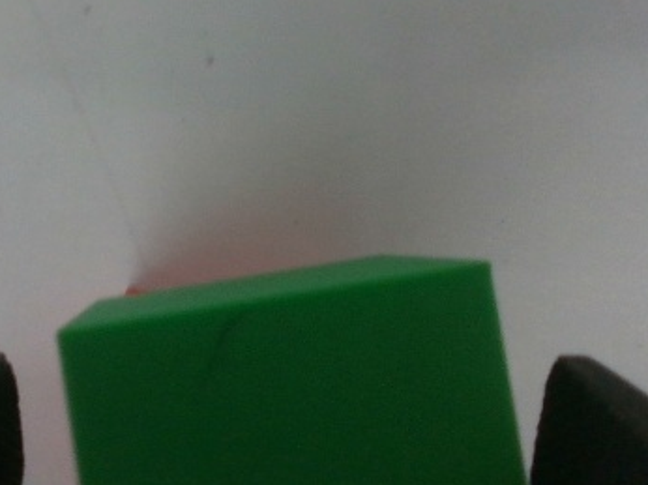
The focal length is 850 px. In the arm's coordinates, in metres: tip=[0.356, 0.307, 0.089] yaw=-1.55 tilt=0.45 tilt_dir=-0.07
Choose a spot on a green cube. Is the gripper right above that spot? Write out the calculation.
Green cube: pixel (285, 409)
Spot straight below the gripper: (276, 424)
Gap right in the picture ≈ -0.001 m
Gap up in the picture ≈ 0.005 m
Picture right, in the arm's axes = (cos(yaw), sin(yaw)) = (cos(-1.55), sin(-1.55)) = (0.021, -1.000)
Picture up, in the arm's axes = (-sin(yaw), cos(yaw)) = (1.000, 0.021)
Move = gap right · picture right + gap up · picture up = -0.001 · (0.021, -1.000) + 0.005 · (1.000, 0.021) = (0.005, 0.001) m
New position = tip + move = (0.356, 0.307) + (0.005, 0.001) = (0.361, 0.308) m
Length of the move = √(0.005² + 0.001²) = 0.005 m
Lined up (within 0.02 m)? 0.005 < 0.02, so yes
